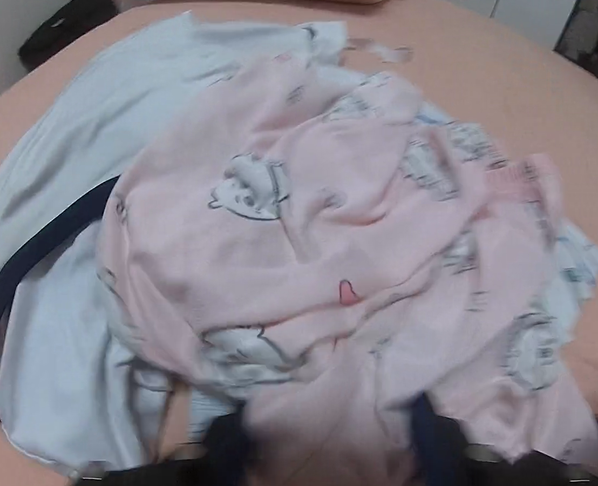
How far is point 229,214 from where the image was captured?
0.508 ft

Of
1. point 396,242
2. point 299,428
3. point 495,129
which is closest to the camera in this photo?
point 299,428

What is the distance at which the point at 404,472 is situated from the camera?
0.329 feet

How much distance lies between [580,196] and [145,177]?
359 millimetres

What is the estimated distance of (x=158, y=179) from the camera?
0.167 m

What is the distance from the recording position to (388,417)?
10.8 cm

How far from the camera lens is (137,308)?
0.437ft

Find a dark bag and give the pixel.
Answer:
[64, 34]

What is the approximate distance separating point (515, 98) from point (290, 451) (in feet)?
1.500

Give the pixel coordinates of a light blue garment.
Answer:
(86,137)

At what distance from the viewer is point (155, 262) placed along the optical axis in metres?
0.140

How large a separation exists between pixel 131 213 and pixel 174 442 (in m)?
0.111

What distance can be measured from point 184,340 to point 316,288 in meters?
0.060

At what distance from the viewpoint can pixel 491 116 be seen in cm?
29.3

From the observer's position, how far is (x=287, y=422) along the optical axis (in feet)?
0.352

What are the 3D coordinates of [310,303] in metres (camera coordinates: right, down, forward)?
(0.004, 0.024, 0.131)

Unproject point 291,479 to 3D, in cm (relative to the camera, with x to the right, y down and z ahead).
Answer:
(-0.5, 8.8, 10.2)

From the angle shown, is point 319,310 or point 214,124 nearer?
point 319,310

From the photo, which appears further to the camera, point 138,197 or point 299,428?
point 138,197
